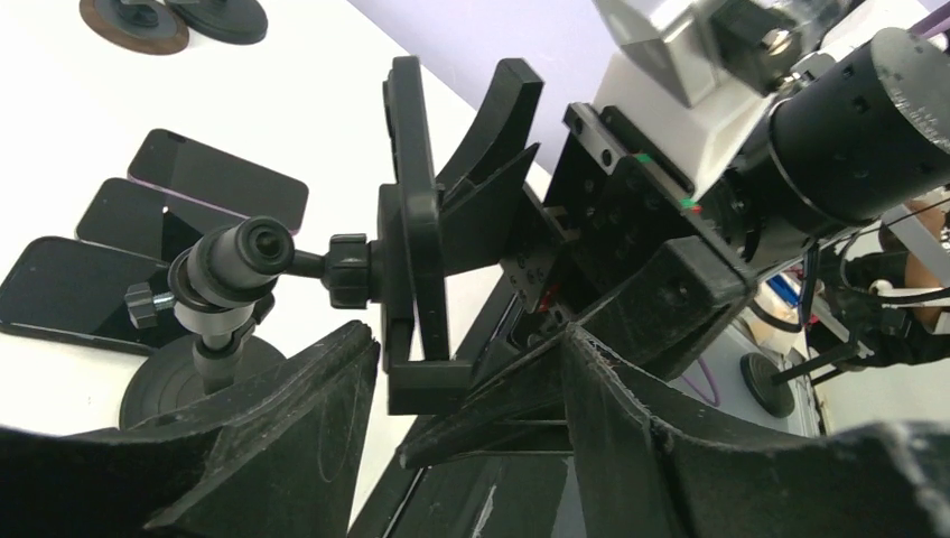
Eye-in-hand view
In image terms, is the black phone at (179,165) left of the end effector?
yep
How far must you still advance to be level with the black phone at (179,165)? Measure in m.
approx. 0.269 m
